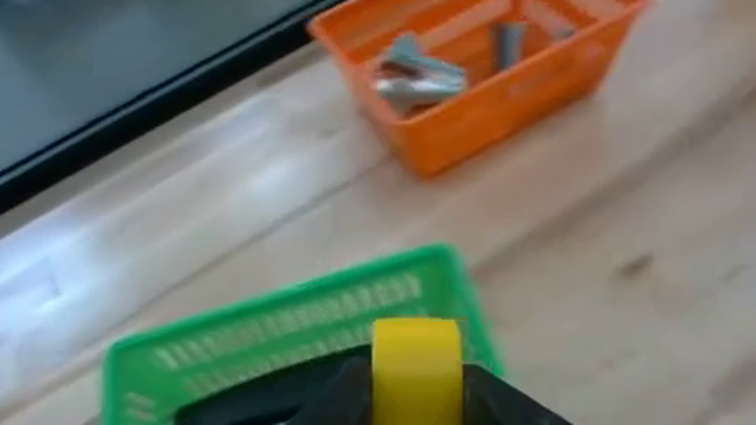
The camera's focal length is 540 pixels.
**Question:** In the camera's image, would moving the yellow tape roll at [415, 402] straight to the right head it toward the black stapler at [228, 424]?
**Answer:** no

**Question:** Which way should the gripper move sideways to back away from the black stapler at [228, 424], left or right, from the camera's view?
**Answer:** right

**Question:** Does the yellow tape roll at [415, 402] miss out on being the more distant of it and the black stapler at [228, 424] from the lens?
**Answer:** yes

